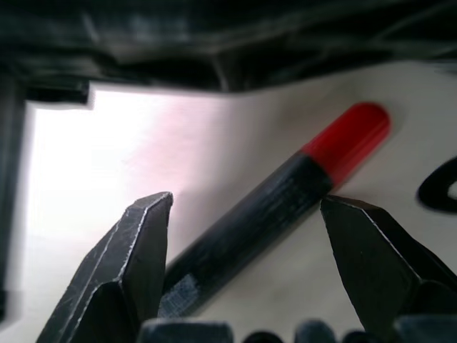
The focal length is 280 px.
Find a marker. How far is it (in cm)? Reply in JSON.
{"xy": [318, 168], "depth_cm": 9.8}
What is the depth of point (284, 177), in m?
0.100
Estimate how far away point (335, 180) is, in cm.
9.9
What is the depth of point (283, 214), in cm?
9.9
